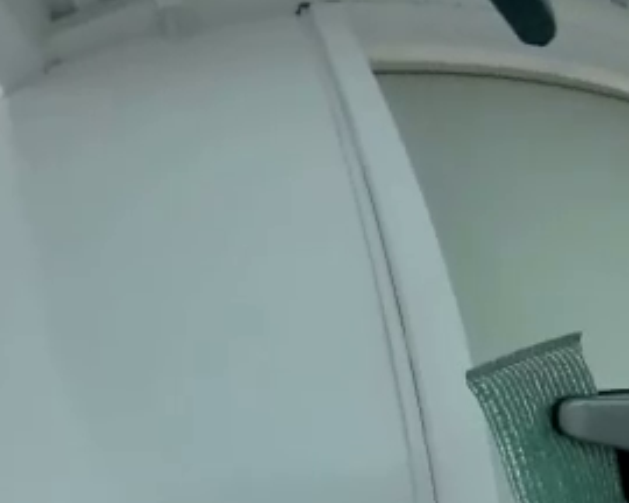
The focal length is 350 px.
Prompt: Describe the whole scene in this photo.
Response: A gripper's dark fingertips reach in from the right side, and the lower one is at a green, ribbed scrubber with a shiny mesh texture. Most of the view is a smooth, pale white surface, with a raised white rim or edge running down the middle. To the right of that edge is a plain greyish-green area.

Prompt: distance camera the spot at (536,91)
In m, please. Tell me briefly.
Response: It's roughly 1.321 metres from the lens.

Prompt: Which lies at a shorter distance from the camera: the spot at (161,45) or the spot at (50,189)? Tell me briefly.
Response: The spot at (50,189) is nearer.

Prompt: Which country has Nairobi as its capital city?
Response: Nairobi is the capital of Kenya.

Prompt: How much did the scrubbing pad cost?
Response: I can't tell its price from the photo.

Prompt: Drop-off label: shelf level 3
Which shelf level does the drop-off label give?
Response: The label gives shelf level 3.

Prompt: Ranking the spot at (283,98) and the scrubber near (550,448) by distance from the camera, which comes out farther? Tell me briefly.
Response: The spot at (283,98) is further.

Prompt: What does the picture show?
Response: It shows a green mesh scrubber by a gripper's finger, next to a smooth white surface with a long raised edge.

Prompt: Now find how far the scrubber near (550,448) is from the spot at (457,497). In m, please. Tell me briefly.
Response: They're about 0.357 metres apart.

